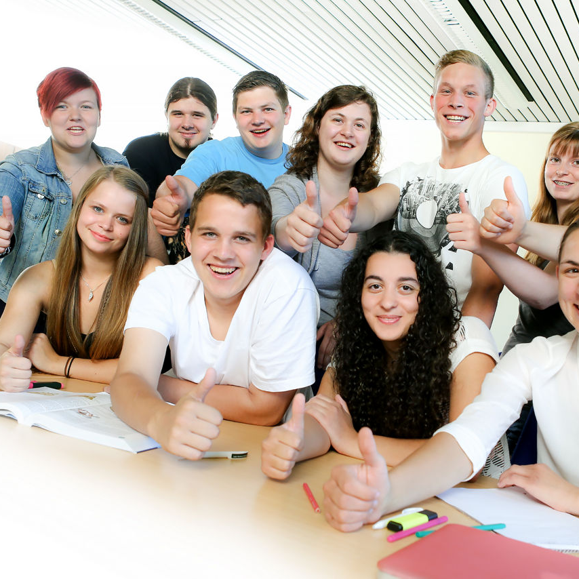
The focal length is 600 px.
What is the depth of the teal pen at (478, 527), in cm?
103.2
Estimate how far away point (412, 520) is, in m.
1.03
